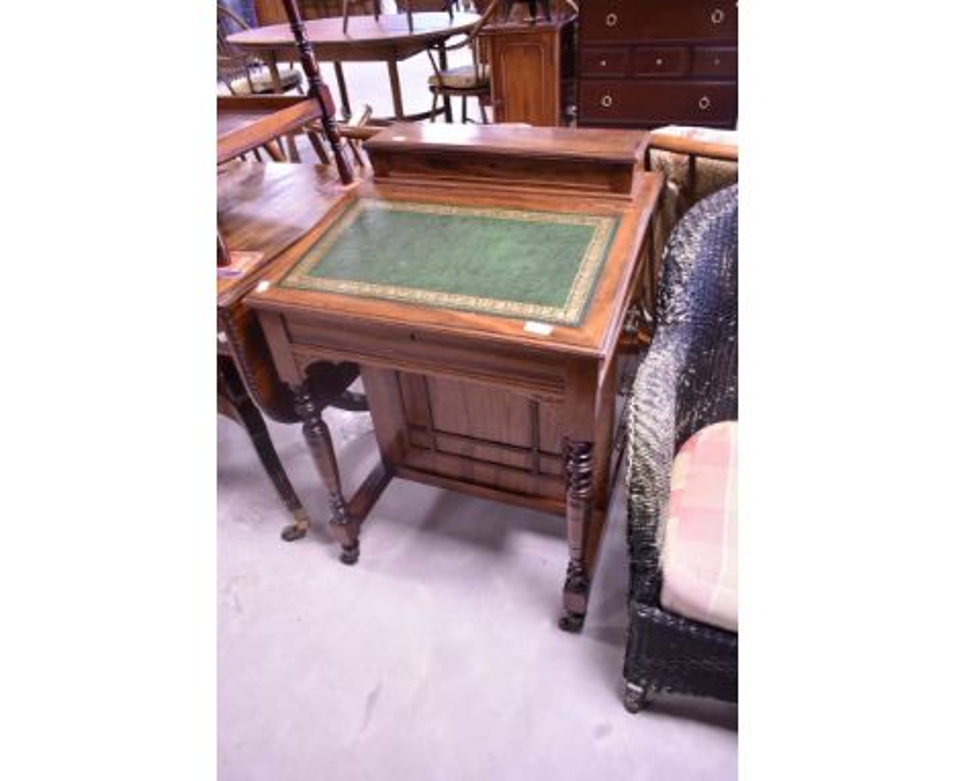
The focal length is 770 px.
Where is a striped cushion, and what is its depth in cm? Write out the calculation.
Location: (704, 530)
Opposite edges: (698, 620), (708, 426)
Size in pixels = √((708 - 698)² + (620 - 426)²) = 194 px
Physical size ≈ 33.5 cm
Depth = focal length · physical size / size in pixels = 770 · 33.5 / 194 = 133.0 cm
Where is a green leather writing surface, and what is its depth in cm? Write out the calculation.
Location: (461, 256)
Opposite edges: (305, 256), (604, 260)
Size in pixels = √((604 - 305)² + (260 - 256)²) = 299 px
Physical size ≈ 52.7 cm
Depth = focal length · physical size / size in pixels = 770 · 52.7 / 299 = 135.7 cm
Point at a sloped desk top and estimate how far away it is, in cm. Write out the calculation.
Location: (463, 272)
Opposite edges: (262, 277), (634, 264)
Size in pixels = √((634 - 262)² + (277 - 264)²) = 372 px
Physical size ≈ 63.8 cm
Depth = focal length · physical size / size in pixels = 770 · 63.8 / 372 = 132.1 cm
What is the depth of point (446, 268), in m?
1.331
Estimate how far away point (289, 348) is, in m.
1.430
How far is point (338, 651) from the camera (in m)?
1.692
